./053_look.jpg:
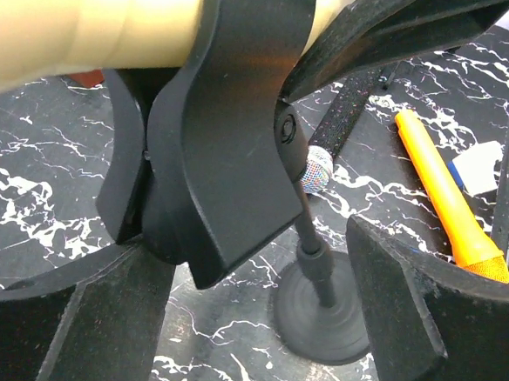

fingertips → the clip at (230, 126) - 7.1cm
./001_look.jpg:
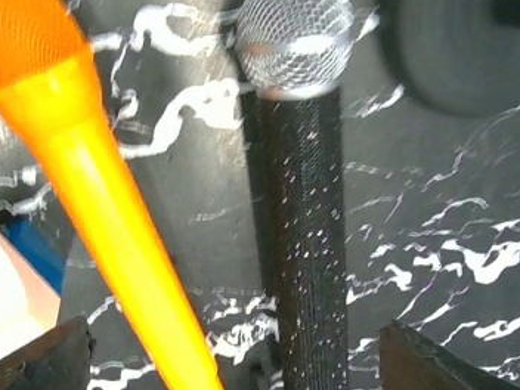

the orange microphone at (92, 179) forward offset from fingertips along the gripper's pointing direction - 10.5cm
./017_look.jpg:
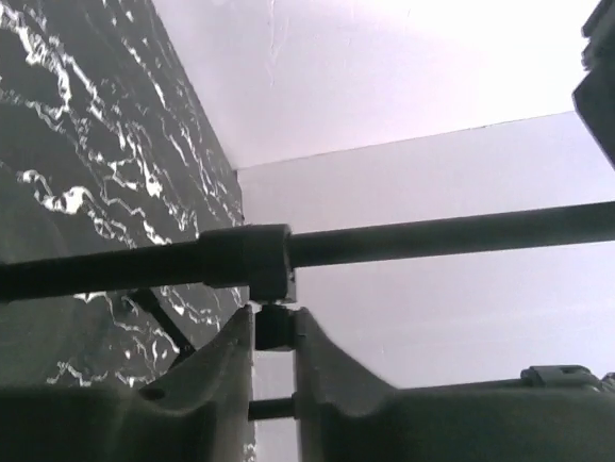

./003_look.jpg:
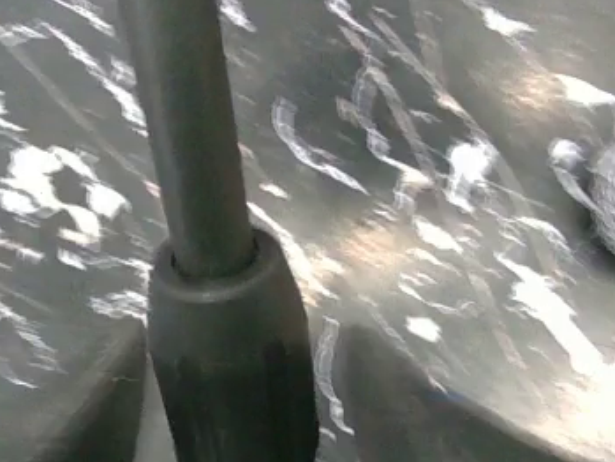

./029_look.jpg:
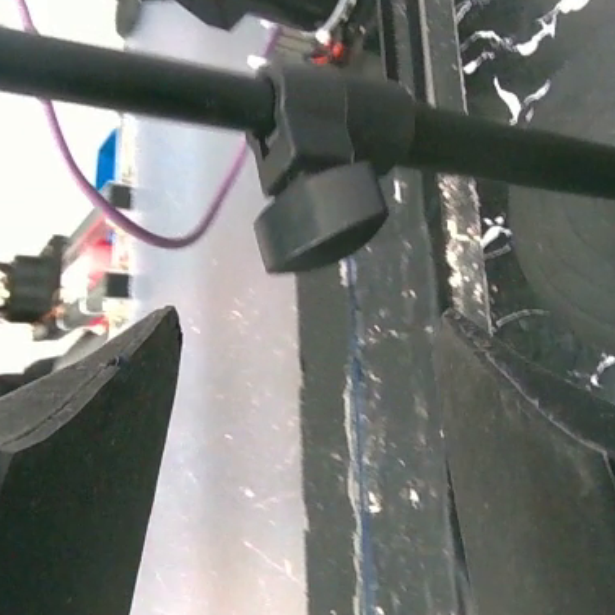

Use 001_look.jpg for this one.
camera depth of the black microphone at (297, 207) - 27.9cm
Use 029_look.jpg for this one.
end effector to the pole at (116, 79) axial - 1.3cm
